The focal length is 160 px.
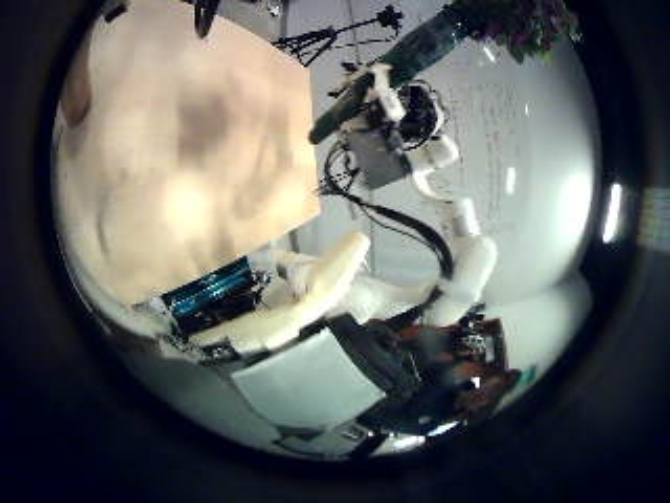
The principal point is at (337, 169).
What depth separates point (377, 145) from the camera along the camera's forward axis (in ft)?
0.515

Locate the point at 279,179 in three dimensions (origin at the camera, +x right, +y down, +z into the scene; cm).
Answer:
(-22.0, 3.5, 57.9)

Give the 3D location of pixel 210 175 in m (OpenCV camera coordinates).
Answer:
(-0.329, 0.013, 0.341)

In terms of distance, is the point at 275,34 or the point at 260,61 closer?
the point at 260,61

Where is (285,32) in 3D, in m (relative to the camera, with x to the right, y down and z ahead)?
(-0.595, -1.579, 1.394)

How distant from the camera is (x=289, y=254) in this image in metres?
0.460

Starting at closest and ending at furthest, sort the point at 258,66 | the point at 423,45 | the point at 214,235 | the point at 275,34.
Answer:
the point at 423,45, the point at 214,235, the point at 258,66, the point at 275,34

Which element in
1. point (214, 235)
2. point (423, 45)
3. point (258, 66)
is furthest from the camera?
point (258, 66)

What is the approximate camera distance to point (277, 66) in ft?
1.847

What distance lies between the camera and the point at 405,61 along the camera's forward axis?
138 millimetres

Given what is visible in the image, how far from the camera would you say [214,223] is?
1.106 feet

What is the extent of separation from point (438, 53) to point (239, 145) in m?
0.505

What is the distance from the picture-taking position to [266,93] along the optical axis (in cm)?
52.4

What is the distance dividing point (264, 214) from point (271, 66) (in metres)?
0.567

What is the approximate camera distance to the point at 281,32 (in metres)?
1.417

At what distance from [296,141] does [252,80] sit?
1.020ft

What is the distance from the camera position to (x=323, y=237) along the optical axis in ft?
4.514

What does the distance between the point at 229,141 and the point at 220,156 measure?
51 mm

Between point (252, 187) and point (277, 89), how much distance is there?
1.302 ft

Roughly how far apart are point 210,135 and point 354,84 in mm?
391

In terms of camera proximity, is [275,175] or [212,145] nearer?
[212,145]

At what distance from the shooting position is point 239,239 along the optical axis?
1.314 feet

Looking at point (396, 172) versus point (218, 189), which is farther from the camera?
point (218, 189)
